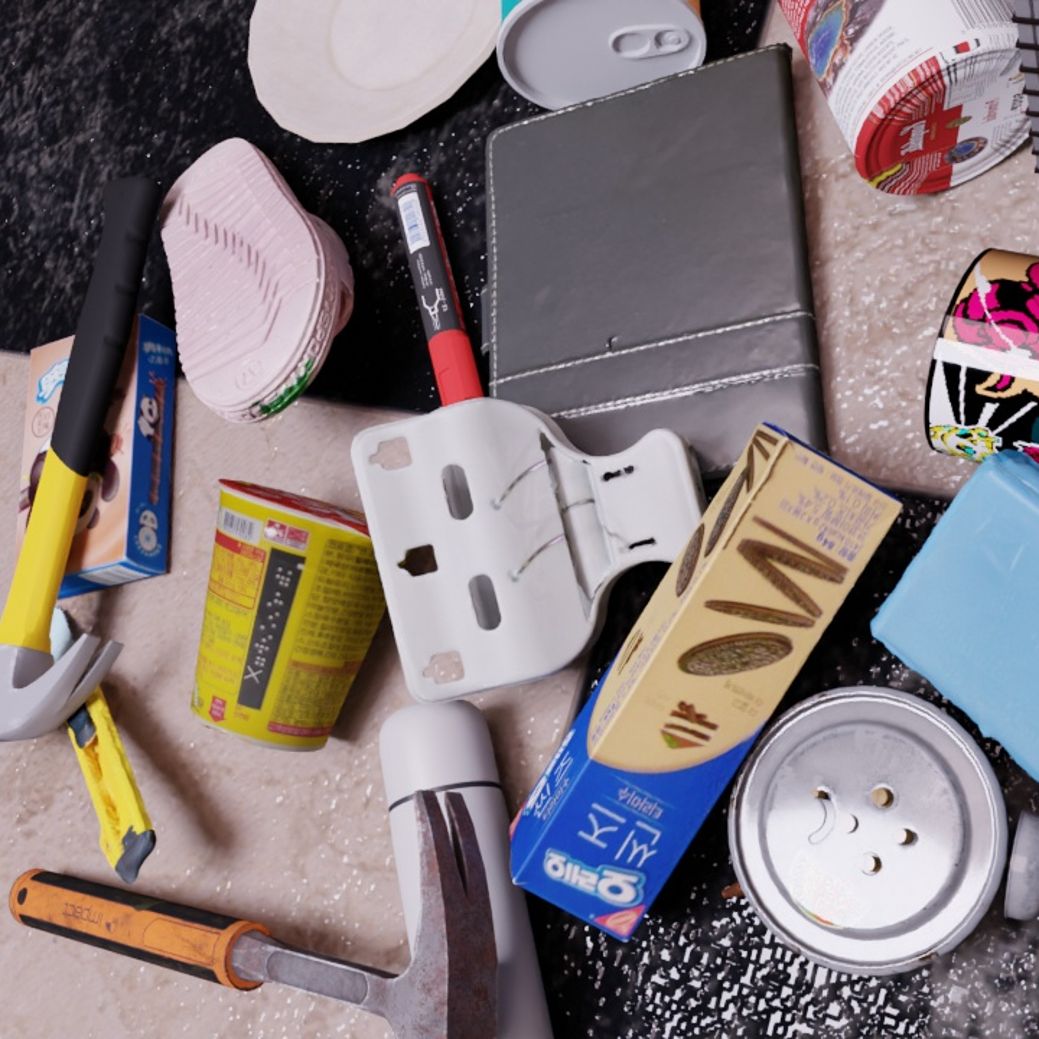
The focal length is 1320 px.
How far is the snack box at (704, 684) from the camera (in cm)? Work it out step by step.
Opposite edges: (835, 461), (556, 904)
Physical span across the line of sight ≈ 20.8 cm
Span in pixels = √((835 − 556)² + (904 − 461)²) = 524 px
Distance = focal length × physical span / span in pixels = 1320 × 20.8 / 524 = 52.4 cm
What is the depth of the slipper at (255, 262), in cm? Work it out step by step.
Opposite edges: (241, 138), (241, 422)
Physical span across the line of sight ≈ 15.4 cm
Span in pixels = 422 − 138 = 284 px
Distance = focal length × physical span / span in pixels = 1320 × 15.4 / 284 = 71.6 cm
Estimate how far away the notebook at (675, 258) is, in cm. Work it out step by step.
Opposite edges: (714, 61), (714, 472)
Physical span across the line of sight ≈ 19.5 cm
Span in pixels = 472 − 61 = 411 px
Distance = focal length × physical span / span in pixels = 1320 × 19.5 / 411 = 62.6 cm
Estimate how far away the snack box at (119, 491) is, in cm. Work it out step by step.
Opposite edges: (139, 314), (126, 584)
Physical span across the line of sight ≈ 15.5 cm
Span in pixels = √((139 − 126)² + (584 − 314)²) = 270 px
Distance = focal length × physical span / span in pixels = 1320 × 15.5 / 270 = 75.8 cm
